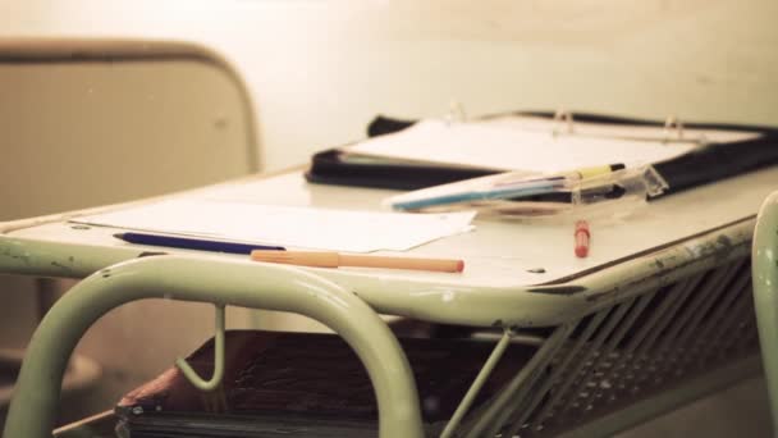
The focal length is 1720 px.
How far back from the lens is the blue pen at x=193, y=243?
1.20 m
which one closer to camera, the white paper sheet at x=287, y=226 or the spot at pixel x=373, y=343?
the spot at pixel x=373, y=343
From the camera's point of view, which is nearer: the spot at pixel x=561, y=195 or the spot at pixel x=635, y=60?
the spot at pixel x=561, y=195
What distance is the orange pencil from the camera at?
1.14 m
Compute the norm of the vector from the blue pen at x=193, y=243 to the white paper sheet at x=287, y=226.
0.10 m
